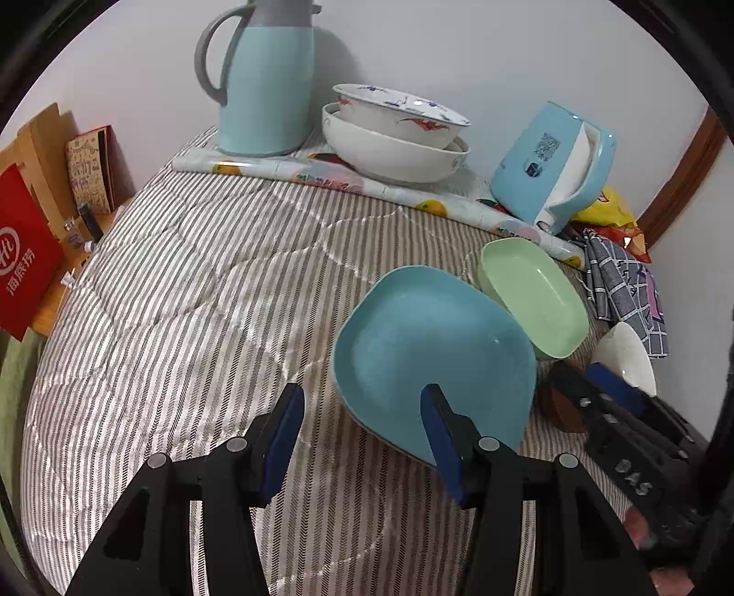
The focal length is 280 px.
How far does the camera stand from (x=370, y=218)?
28.4 centimetres

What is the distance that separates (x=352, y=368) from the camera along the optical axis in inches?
7.22

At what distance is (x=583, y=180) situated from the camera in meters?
0.244

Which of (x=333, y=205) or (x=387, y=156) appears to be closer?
(x=387, y=156)

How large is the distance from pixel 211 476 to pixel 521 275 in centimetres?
34.5

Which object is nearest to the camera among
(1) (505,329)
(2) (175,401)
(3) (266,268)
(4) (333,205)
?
(2) (175,401)

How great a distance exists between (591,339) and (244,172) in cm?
48.3

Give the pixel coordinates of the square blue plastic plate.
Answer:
(431,357)

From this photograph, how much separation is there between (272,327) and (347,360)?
0.208ft

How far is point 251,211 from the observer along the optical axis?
255 mm

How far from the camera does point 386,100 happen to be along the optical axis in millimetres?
330

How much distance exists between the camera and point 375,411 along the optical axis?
0.561ft

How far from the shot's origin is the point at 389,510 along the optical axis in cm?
15.2

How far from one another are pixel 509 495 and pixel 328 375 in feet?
0.496

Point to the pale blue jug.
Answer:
[262,78]

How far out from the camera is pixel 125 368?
154 millimetres

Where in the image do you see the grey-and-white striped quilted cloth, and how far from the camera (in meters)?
(192, 293), 0.198 meters

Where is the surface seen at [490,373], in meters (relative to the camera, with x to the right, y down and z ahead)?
(0.099, 0.042, 0.200)

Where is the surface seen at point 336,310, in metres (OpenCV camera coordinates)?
(-0.020, -0.007, 0.219)

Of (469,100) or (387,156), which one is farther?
(469,100)
